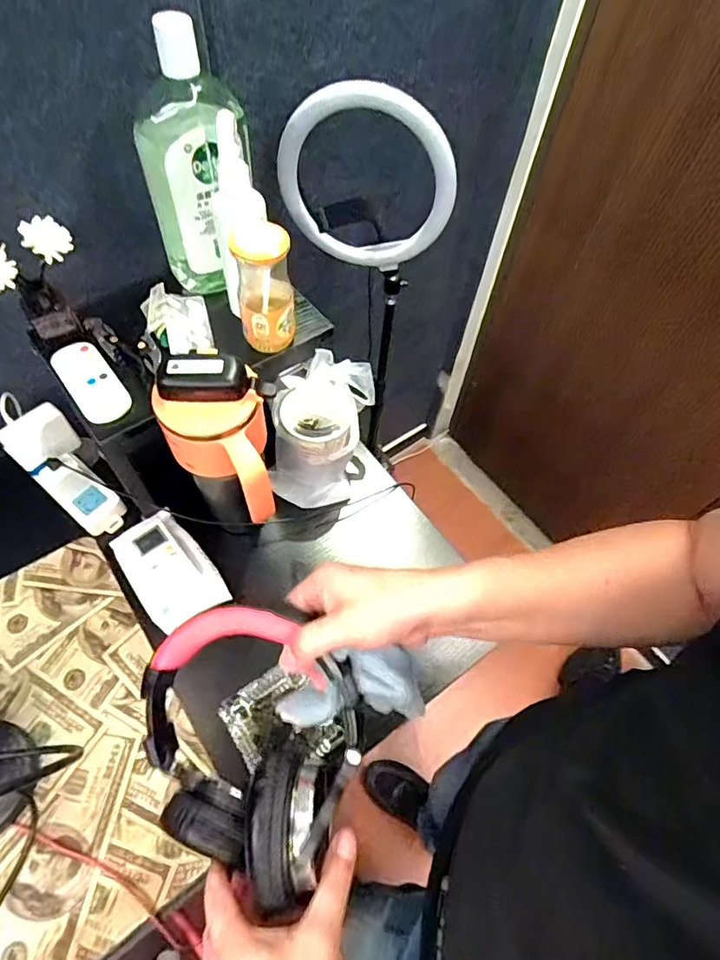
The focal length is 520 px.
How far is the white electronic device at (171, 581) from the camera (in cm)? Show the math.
Edges: (141, 521), (196, 616)
Real span ≈ 13.1 cm
Span in the image = √((196 - 141)² + (616 - 521)²) = 110 px
Depth = focal length × real span / span in the image = 520 × 13.1 / 110 = 61.9 cm
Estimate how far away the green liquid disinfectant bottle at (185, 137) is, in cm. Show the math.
Edges: (191, 18), (191, 293)
Real span ≈ 29.2 cm
Span in the image = 293 - 18 = 275 px
Depth = focal length × real span / span in the image = 520 × 29.2 / 275 = 55.2 cm
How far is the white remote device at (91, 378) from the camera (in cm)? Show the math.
Edges: (66, 345), (116, 421)
Real span ≈ 9.8 cm
Span in the image = √((116 - 66)² + (421 - 345)²) = 91 px
Depth = focal length × real span / span in the image = 520 × 9.8 / 91 = 56.0 cm
